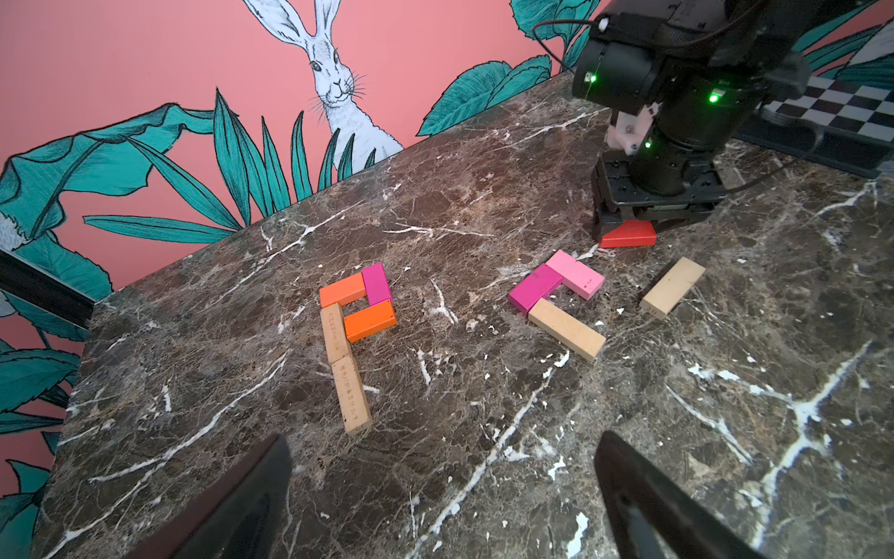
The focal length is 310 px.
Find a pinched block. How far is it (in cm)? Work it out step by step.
Pixel: (627, 236)
Endpoints: (604, 235), (655, 232)
Size in the image = sqrt((655 - 604)^2 + (235 - 232)^2) = 51 px
Physical size: about 5.8 cm
Distance from the camera = focal length * physical size / size in the image = 310 * 5.8 / 51 = 35.3 cm
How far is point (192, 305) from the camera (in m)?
0.465
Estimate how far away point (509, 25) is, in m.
0.602
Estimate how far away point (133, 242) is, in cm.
51.1
